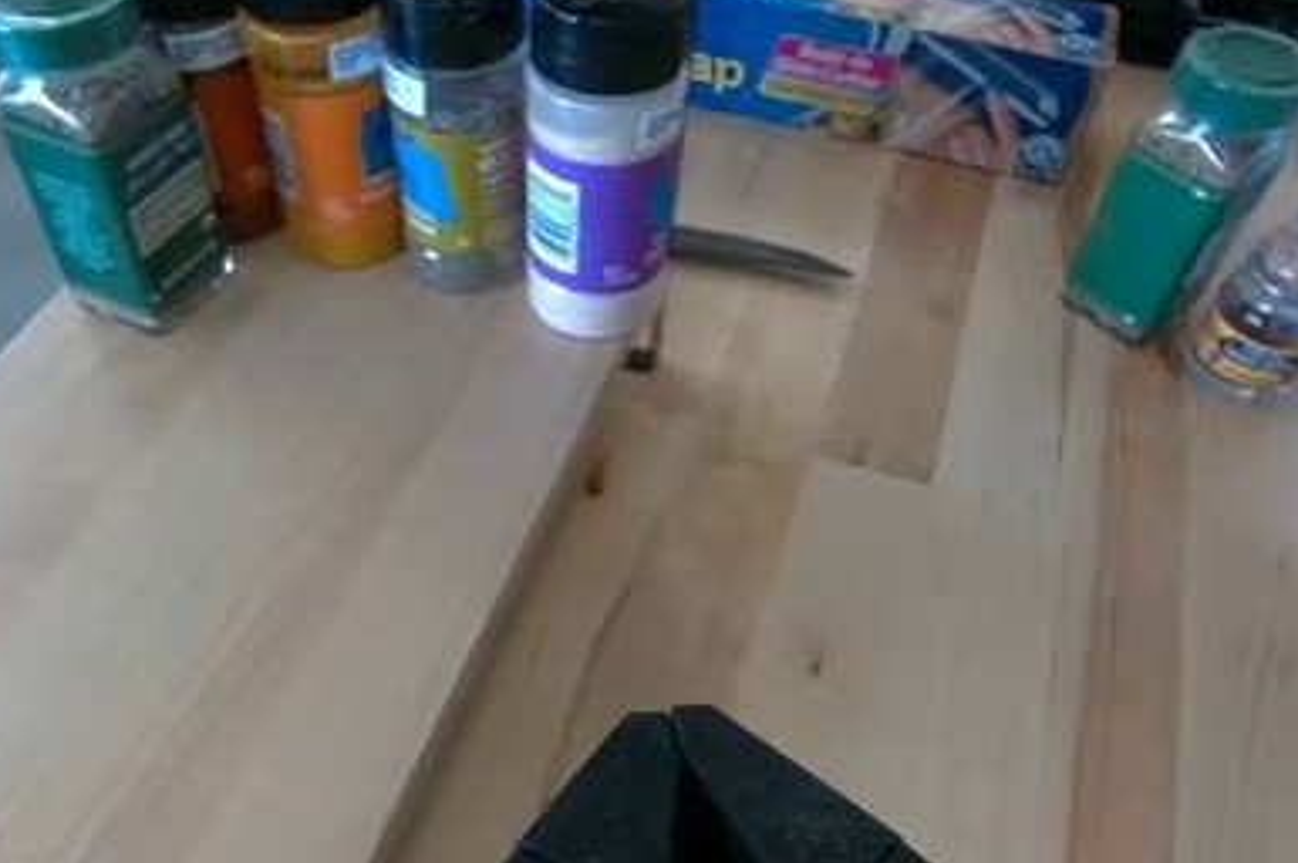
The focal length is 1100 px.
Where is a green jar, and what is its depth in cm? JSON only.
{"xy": [96, 136], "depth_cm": 31.4}
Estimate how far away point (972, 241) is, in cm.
47.3
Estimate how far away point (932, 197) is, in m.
0.491
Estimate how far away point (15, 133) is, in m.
0.321
